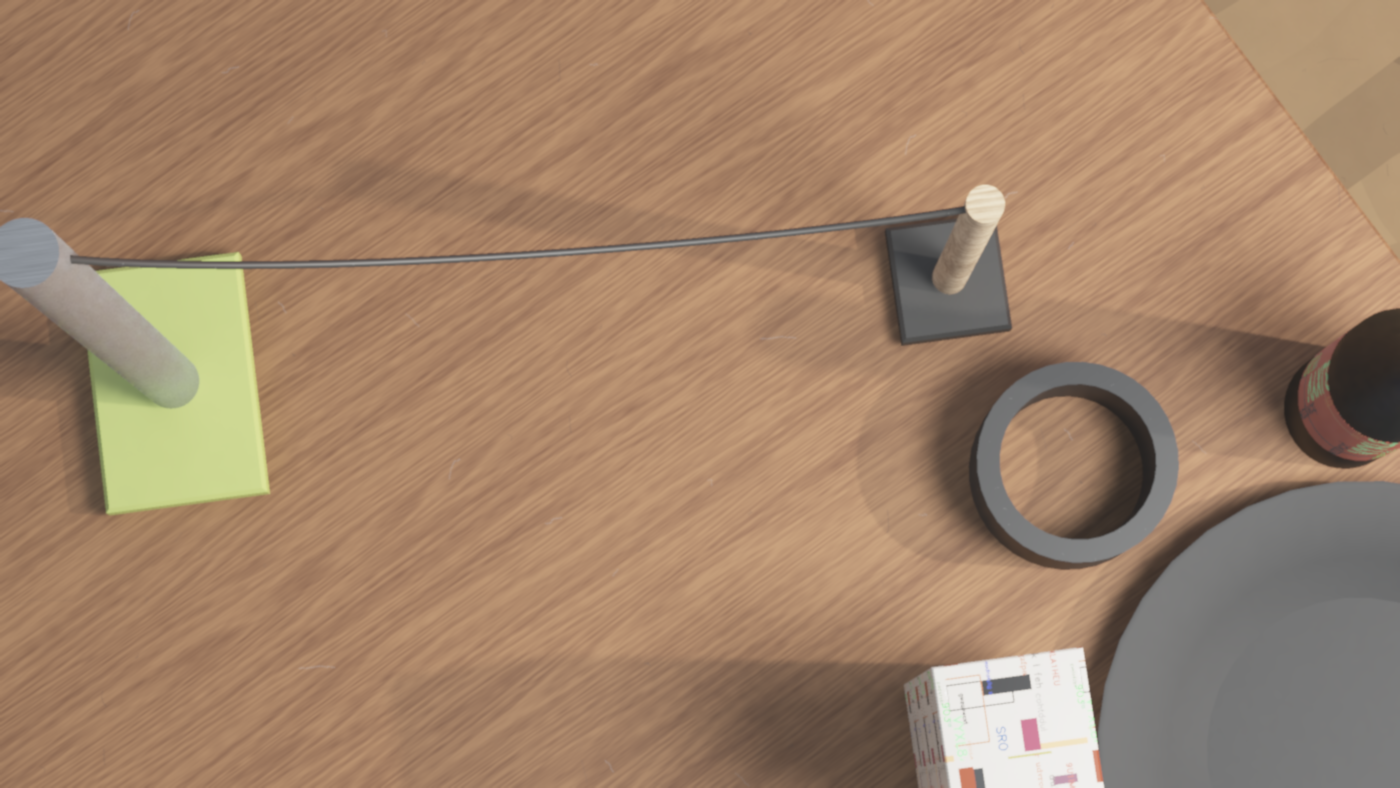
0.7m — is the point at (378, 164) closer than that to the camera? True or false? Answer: false
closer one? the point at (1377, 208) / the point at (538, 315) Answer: the point at (538, 315)
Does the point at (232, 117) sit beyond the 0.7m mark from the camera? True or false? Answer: true
